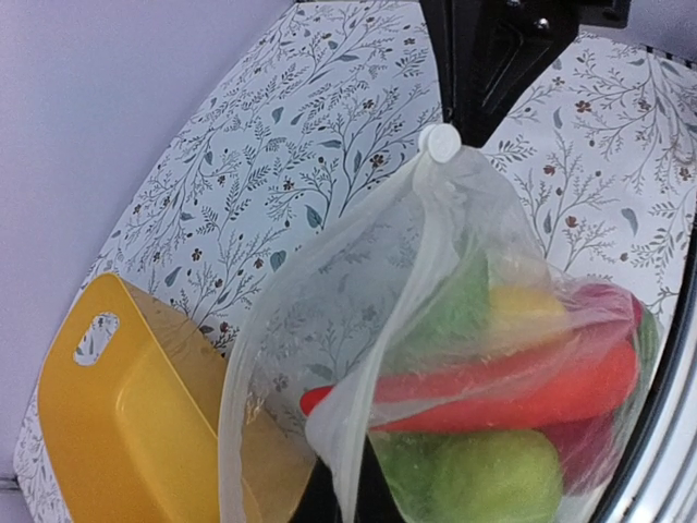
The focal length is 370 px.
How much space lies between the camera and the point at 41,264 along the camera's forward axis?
462 millimetres

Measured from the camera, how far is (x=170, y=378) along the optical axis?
37.3 centimetres

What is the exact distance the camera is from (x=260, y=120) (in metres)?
0.489

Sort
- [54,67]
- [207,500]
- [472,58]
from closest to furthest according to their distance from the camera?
[472,58], [207,500], [54,67]

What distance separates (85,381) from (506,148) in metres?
0.532

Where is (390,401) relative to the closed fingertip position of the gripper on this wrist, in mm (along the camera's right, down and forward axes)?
(18, 9, 53)

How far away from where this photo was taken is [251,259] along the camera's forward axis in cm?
39.7

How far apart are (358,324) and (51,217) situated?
0.503 m

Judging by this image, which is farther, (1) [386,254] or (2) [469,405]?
(1) [386,254]

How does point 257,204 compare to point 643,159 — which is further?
point 257,204

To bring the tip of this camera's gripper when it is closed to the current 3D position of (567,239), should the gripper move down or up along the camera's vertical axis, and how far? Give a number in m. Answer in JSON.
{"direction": "up", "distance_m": 0.067}

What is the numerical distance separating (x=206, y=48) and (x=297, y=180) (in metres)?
0.367

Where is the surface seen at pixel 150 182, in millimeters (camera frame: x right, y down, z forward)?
(-318, -122, 542)

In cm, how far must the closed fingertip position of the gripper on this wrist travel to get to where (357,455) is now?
1.8

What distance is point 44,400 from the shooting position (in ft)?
0.979

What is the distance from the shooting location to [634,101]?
0.295m

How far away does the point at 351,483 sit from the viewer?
6.7 centimetres

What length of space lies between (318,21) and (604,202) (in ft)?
1.733

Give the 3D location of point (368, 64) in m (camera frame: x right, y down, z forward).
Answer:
(0.031, -0.258, 0.453)

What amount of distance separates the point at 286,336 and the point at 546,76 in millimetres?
400

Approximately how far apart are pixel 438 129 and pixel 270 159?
34.4 cm

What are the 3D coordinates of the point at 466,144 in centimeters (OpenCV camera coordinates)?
(5.0, -4.6, 14.3)

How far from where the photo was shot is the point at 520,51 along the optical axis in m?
0.133

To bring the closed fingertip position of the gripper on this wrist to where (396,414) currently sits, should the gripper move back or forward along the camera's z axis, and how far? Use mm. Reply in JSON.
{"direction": "forward", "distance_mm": 51}

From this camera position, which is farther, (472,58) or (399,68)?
(399,68)

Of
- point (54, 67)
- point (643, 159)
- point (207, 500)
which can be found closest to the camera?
point (643, 159)

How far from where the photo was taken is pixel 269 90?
511 millimetres
